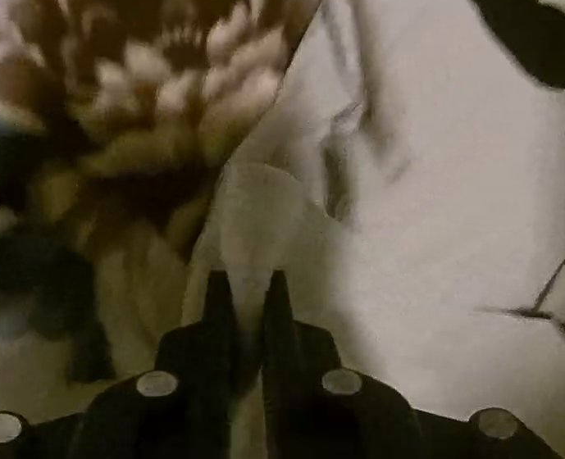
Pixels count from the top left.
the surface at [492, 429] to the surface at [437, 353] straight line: 13.2 cm
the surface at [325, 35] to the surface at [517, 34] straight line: 15.2 cm
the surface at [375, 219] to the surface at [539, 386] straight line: 13.0 cm
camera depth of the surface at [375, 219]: 19.3 cm
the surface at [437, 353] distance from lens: 19.7 cm
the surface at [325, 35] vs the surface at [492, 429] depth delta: 12.7 cm
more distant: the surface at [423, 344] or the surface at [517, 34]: The surface at [517, 34]
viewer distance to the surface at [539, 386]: 22.1 cm
